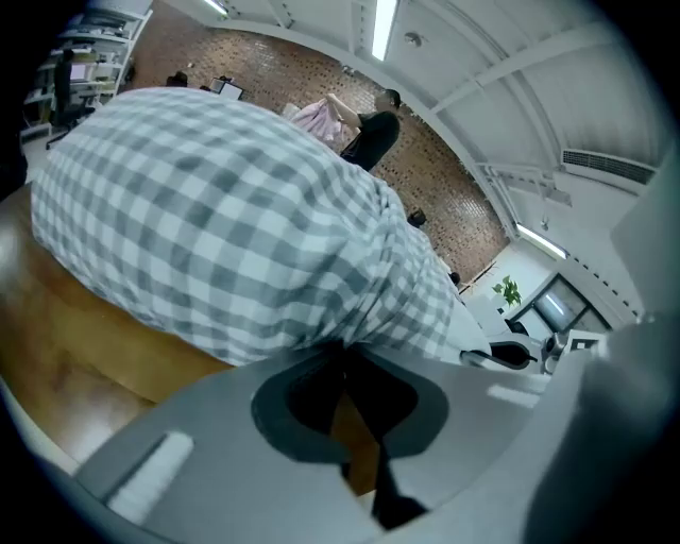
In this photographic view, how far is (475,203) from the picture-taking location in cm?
291.9

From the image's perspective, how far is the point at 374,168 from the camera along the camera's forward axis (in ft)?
8.682

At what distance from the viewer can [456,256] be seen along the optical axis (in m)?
3.660

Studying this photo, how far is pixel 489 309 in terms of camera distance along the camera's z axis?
35.22 inches

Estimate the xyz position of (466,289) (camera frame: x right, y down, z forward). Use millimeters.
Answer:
(3356, 618, 3726)

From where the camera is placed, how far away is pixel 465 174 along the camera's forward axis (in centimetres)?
261.3

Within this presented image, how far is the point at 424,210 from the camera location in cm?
305.9

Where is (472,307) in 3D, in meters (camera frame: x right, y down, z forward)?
(0.967, 0.306, 0.999)

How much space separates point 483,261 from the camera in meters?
3.755

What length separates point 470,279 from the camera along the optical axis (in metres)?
3.971

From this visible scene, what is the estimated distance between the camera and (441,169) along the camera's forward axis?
8.536 feet
